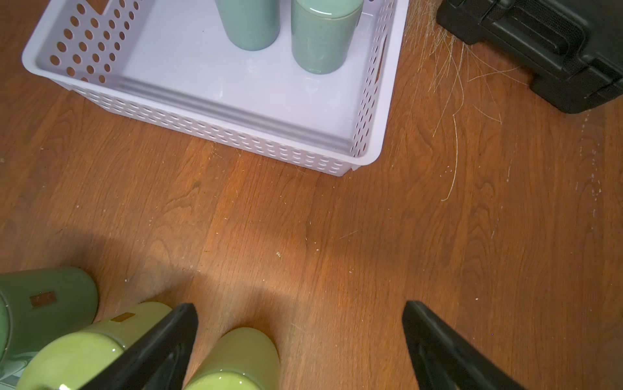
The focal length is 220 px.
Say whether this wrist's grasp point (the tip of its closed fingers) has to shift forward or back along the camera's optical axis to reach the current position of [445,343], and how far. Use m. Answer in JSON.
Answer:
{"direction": "back", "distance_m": 0.022}

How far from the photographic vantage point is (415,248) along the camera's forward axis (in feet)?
0.859

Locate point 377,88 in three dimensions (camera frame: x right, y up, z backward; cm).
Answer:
(7.3, 9.4, -21.2)

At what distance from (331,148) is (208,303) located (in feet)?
0.726

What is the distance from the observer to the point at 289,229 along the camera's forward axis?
26.0 centimetres

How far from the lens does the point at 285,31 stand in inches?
11.99

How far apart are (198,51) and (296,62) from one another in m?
0.131

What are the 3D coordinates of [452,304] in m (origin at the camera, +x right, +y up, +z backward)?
(0.174, -0.121, -0.253)

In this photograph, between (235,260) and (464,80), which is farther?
(464,80)

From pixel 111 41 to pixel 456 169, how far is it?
17.67 inches

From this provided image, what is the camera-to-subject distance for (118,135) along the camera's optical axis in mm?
269

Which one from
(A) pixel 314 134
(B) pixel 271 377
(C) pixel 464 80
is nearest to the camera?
(B) pixel 271 377

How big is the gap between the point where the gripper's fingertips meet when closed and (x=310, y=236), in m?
0.164

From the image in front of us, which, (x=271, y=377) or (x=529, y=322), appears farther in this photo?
(x=529, y=322)

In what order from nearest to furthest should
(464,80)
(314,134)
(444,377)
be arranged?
(444,377)
(314,134)
(464,80)

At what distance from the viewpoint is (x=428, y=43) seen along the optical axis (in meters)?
0.313

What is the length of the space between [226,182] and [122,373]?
0.714 ft

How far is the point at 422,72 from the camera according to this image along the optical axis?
0.998ft

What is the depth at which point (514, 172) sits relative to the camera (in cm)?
28.4

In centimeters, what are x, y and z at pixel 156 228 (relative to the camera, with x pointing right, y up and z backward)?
(-16.9, -3.9, -25.3)

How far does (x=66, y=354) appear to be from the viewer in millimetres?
151

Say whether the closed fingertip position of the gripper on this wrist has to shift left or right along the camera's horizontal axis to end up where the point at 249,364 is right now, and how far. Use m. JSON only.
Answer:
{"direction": "left", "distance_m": 0.043}

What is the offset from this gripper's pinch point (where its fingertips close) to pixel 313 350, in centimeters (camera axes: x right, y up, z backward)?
(1.2, -11.1, -14.3)

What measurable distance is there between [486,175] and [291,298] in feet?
0.938

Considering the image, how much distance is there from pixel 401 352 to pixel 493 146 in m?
0.270

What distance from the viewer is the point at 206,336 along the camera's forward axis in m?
0.236

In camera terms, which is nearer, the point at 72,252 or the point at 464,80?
the point at 72,252
